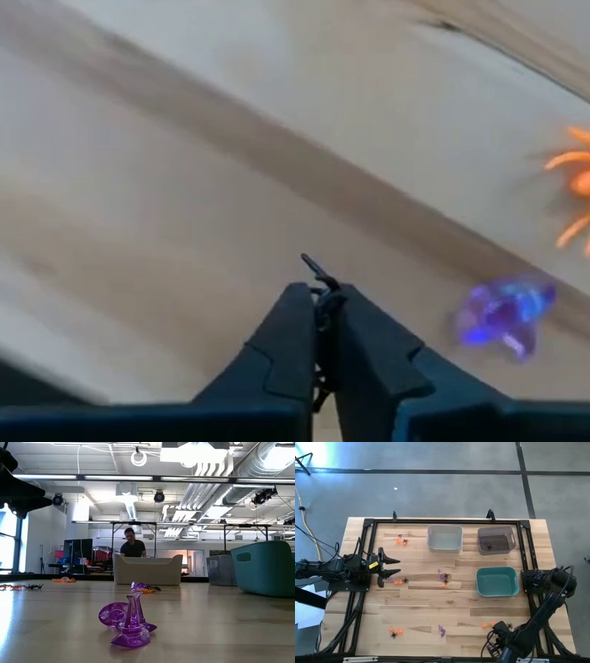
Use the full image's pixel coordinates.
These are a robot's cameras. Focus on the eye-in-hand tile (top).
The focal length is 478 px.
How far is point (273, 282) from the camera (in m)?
0.123
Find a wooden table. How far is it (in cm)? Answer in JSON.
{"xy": [98, 166], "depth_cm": 11.7}
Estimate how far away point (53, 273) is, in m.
0.128
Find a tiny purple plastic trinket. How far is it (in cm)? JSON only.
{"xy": [502, 316], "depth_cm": 12.1}
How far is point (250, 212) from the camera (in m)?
0.118
